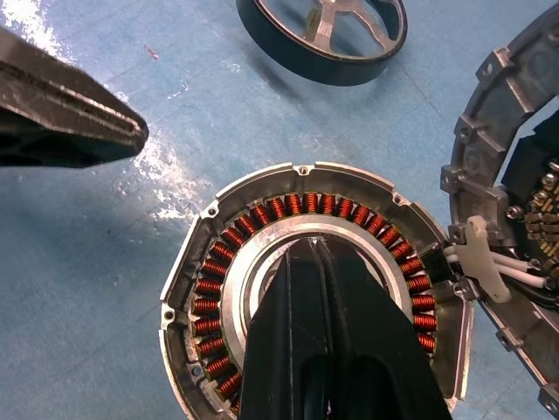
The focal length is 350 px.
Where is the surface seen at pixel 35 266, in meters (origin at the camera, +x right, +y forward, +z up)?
(-0.100, 0.142, -0.023)

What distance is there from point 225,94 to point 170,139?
0.122 feet

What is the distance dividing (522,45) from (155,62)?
16.1 centimetres

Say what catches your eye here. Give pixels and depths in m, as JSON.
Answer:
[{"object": "housing", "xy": [203, 240], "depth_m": 0.116}]

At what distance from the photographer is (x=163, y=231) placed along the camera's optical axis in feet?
0.495

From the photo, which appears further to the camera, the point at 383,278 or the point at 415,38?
the point at 415,38

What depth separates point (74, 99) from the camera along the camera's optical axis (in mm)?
81

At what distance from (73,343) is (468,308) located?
14.6 centimetres

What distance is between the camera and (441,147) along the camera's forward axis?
178 mm

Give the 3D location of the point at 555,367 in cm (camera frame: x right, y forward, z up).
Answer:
(7.7, 9.3, -4.3)

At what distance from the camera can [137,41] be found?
184 mm

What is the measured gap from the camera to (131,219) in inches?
5.97

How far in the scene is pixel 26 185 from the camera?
0.153 meters

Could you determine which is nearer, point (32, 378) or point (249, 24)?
point (32, 378)

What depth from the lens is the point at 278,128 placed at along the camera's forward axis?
0.568 feet

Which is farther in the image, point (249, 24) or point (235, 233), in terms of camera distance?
point (249, 24)

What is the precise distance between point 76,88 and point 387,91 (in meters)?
0.157

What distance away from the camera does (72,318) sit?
5.37 inches
